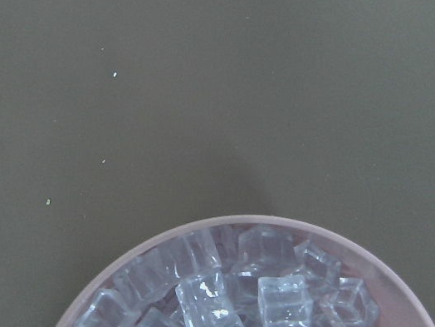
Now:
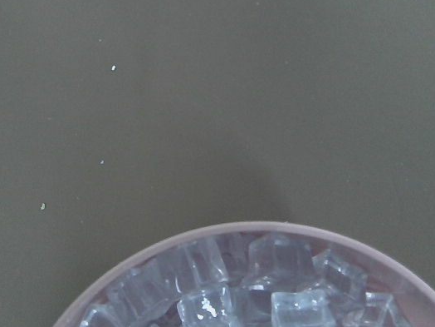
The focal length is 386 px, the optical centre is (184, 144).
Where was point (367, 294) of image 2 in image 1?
[341, 279]
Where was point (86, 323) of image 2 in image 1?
[94, 306]
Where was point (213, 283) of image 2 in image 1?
[208, 268]
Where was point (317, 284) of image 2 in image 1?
[298, 270]
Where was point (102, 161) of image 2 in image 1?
[103, 161]
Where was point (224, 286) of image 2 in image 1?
[217, 272]
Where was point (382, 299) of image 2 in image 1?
[353, 283]
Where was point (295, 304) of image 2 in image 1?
[279, 287]
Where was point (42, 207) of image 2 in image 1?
[48, 202]
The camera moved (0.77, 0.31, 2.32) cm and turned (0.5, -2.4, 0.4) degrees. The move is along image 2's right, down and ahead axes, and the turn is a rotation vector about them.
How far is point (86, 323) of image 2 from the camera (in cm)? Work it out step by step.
In image 1: (94, 306)
Lens distortion: small
Corrected for the turn = (94, 306) rotated by (-0.5, 2.4, -0.4) degrees = (112, 309)
Shift in x = 112 - 86 = 26 px
Pixels from centre = 112 - 184 = -72 px
Depth = (focal length · move right - pixels from centre · move ahead) / shift = (386 · 0.77 - (-72) · 2.32) / 26 = (297.22 - (-167.04)) / 26 = 464.26 / 26 = 17.9 cm
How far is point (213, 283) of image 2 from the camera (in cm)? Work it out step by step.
In image 1: (208, 268)
Lens distortion: small
Corrected for the turn = (208, 268) rotated by (-0.5, 2.4, -0.4) degrees = (225, 272)
Shift in x = 225 - 213 = 12 px
Pixels from centre = 225 - 184 = 41 px
Depth = (focal length · move right - pixels from centre · move ahead) / shift = (386 · 0.77 - 41 · 2.32) / 12 = (297.22 - 95.12) / 12 = 202.1 / 12 = 16.8 cm
